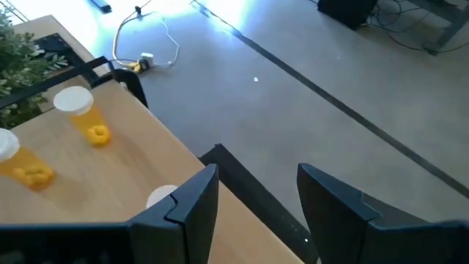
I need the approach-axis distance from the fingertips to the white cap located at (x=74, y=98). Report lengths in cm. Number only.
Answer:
8.8
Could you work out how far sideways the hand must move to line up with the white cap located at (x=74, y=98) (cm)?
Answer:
left: 14.2
